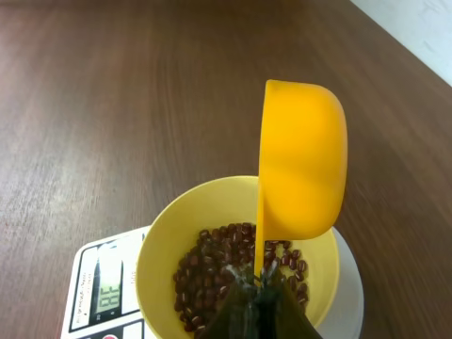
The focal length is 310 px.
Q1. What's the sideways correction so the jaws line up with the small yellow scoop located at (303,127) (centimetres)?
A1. right by 1.3 cm

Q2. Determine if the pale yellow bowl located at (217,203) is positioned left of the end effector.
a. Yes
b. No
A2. a

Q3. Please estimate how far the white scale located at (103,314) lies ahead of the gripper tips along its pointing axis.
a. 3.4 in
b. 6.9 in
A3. a

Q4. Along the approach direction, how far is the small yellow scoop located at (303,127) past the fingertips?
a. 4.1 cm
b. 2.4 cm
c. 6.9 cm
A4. b

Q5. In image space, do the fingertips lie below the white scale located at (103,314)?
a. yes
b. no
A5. b

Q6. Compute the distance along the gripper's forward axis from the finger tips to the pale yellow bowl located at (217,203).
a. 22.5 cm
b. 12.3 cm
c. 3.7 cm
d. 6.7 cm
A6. b

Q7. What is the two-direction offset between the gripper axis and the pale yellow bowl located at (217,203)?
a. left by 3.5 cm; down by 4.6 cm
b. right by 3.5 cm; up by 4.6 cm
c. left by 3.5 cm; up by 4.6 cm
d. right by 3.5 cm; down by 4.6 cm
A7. a

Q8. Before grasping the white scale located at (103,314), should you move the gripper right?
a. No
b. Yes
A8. a

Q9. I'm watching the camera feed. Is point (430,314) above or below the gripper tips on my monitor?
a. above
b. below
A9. b

